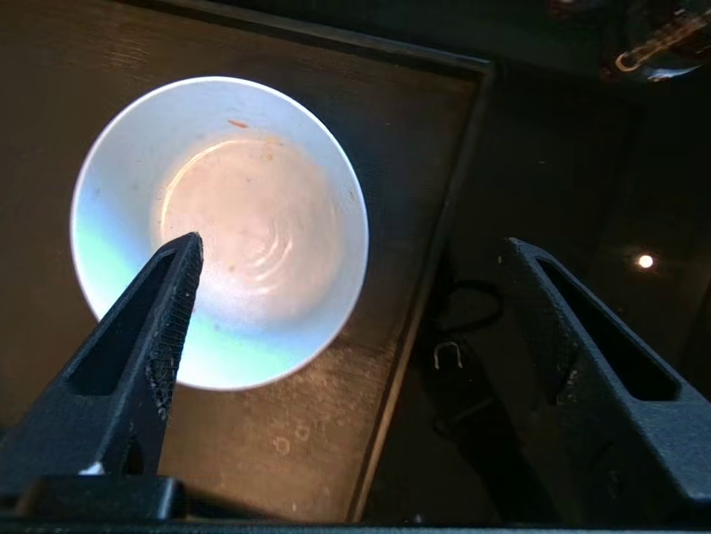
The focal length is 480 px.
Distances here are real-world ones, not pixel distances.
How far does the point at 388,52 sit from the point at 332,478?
0.701ft

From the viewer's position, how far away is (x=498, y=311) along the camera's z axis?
0.240 meters

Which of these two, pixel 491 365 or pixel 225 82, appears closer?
pixel 225 82

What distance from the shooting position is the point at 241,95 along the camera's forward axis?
0.645ft

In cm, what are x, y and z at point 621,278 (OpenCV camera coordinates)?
(12.6, 0.6, 23.7)

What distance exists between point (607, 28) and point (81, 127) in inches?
10.40

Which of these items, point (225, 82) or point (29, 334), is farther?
point (29, 334)

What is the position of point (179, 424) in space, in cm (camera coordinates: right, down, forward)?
(-9.5, 8.5, 24.9)

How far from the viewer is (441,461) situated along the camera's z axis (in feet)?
0.809

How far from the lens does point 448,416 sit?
24.5 cm

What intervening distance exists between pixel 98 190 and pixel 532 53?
0.209 metres

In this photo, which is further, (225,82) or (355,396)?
(355,396)

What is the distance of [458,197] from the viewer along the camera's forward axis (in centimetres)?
23.7

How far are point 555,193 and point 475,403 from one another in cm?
11.0

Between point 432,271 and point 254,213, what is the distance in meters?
0.092

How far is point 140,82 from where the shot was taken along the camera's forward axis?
236 millimetres

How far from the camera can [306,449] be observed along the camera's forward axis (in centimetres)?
24.6

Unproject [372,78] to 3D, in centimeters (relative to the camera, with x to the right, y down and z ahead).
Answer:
(0.8, -8.9, 22.8)

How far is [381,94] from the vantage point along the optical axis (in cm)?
22.8

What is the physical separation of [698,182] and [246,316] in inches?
8.71

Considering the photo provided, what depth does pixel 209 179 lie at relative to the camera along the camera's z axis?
0.229 meters
